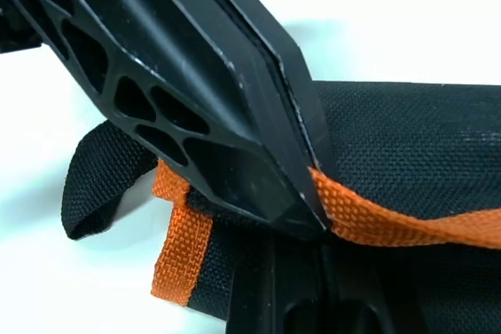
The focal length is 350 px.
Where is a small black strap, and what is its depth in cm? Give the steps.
Pixel: (97, 184)
Opposite edges: (70, 164), (119, 202)
Size in the image = √((119 - 70)² + (202 - 164)²) = 62 px
Real size ≈ 1.7 cm
Depth = focal length × real size / size in the image = 350 × 1.7 / 62 = 9.6 cm
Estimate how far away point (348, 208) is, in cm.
6.2
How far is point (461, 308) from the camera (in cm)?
8.0
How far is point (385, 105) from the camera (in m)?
0.09
